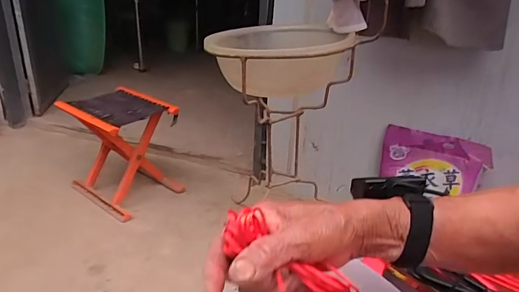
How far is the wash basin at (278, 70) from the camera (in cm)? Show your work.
Endpoints: (203, 47), (354, 43)
Real size ≈ 35.2 cm
Size in the image = √((354 - 203)² + (47 - 43)²) = 151 px
Focal length ≈ 390 px
Distance = focal length · real size / size in the image = 390 · 35.2 / 151 = 90.9 cm
